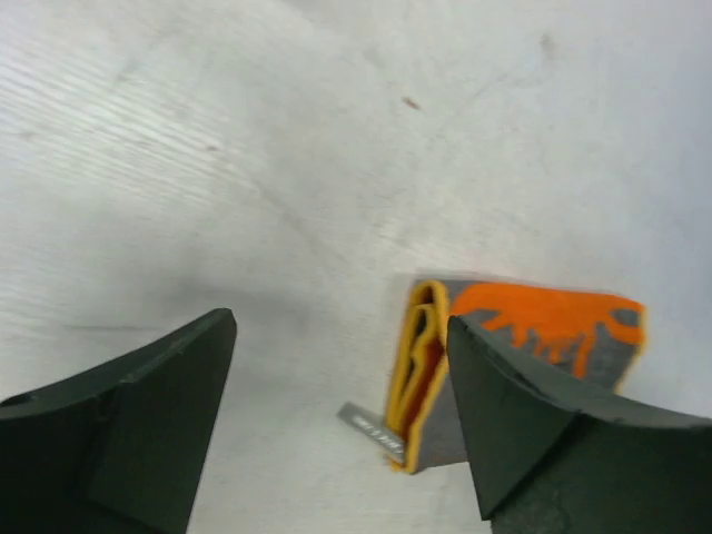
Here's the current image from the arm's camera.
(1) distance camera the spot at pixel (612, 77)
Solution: ~35.0 cm
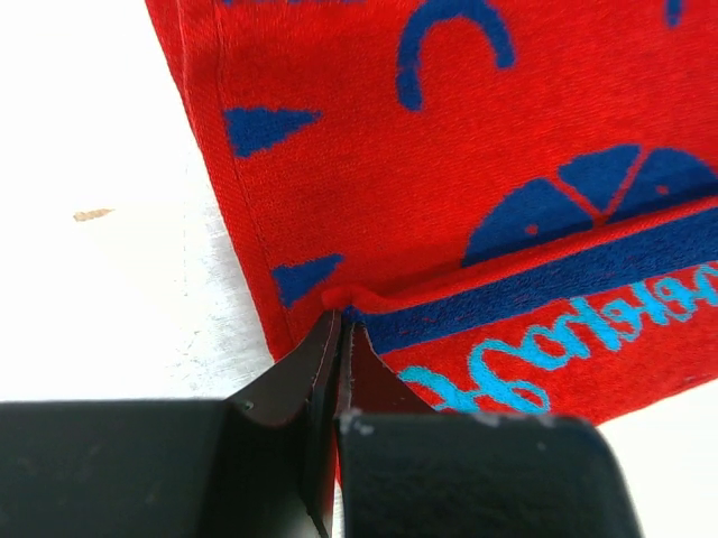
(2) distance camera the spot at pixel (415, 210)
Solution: ~15.1 cm
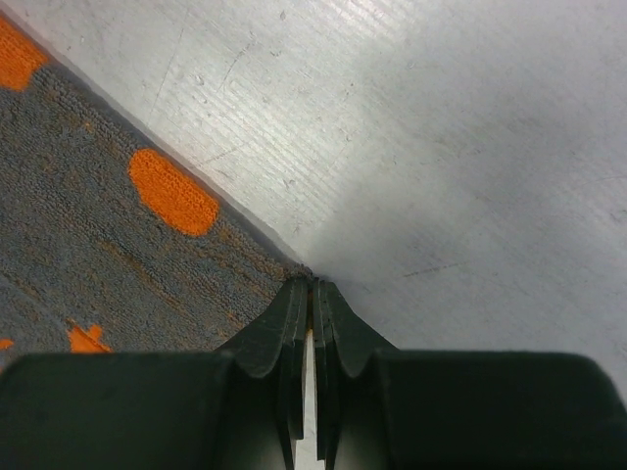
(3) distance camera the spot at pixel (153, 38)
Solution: ~12.8 cm
